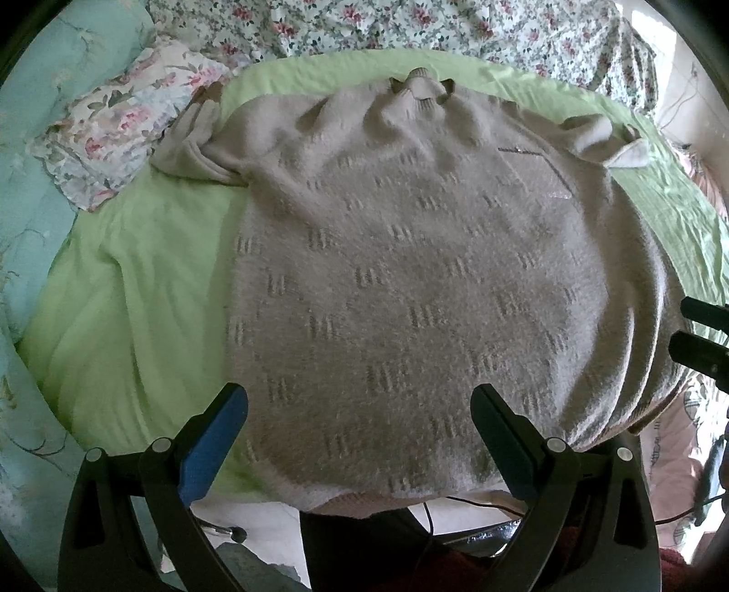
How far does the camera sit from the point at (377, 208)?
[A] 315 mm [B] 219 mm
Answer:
B
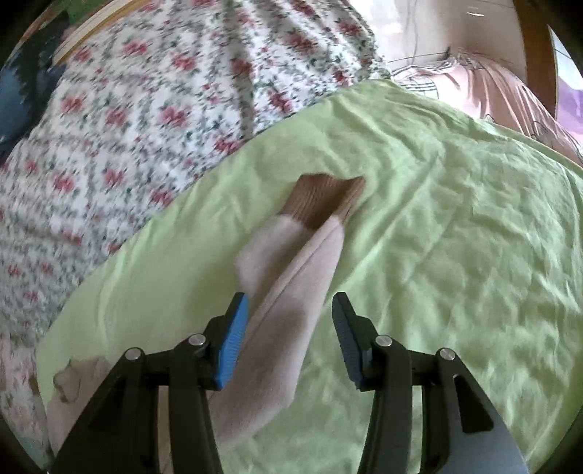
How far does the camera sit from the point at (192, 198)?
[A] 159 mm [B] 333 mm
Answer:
B
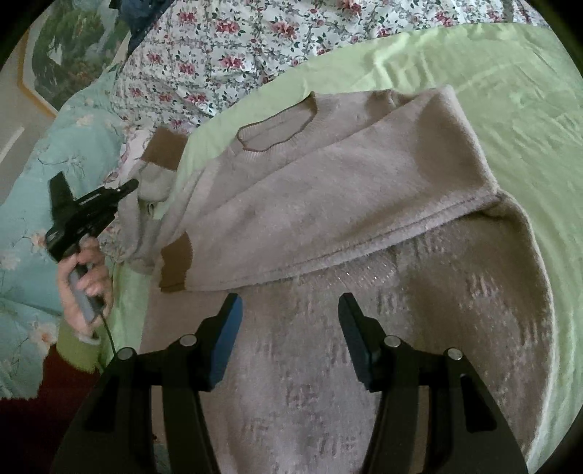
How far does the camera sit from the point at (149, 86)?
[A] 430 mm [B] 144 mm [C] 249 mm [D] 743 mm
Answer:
A
